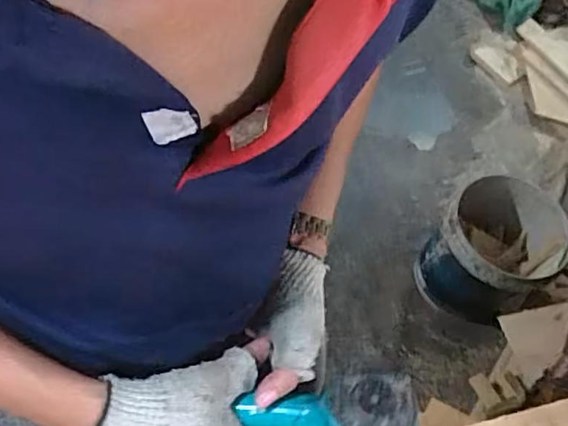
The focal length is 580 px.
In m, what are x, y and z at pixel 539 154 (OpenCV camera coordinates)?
(0.805, -0.185, 1.877)

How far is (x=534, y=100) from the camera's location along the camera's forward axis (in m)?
1.96

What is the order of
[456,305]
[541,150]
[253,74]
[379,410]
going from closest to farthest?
[253,74]
[379,410]
[456,305]
[541,150]

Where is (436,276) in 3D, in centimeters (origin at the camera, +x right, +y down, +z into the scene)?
(39.8, 16.6, 153.7)

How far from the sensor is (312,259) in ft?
1.55

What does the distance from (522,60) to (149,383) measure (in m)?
1.94

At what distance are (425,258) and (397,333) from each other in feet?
0.70

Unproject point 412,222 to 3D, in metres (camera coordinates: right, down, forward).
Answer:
(0.374, 0.027, 1.716)

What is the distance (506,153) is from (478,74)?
1.003 ft

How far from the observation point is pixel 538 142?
1.90 m

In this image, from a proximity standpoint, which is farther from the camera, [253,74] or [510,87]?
[510,87]

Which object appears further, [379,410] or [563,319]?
[563,319]

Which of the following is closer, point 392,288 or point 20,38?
point 20,38

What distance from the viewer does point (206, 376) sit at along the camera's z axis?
0.41m

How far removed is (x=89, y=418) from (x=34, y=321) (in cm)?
7.9

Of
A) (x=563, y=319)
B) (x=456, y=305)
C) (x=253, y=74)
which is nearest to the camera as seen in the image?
(x=253, y=74)

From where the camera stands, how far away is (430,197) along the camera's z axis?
1758 mm

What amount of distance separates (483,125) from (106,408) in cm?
176.8

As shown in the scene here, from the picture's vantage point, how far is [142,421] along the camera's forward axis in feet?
1.24

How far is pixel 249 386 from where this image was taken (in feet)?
1.43

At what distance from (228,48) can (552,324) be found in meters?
1.27

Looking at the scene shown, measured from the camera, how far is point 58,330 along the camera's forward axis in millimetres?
405

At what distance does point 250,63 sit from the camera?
0.26 metres
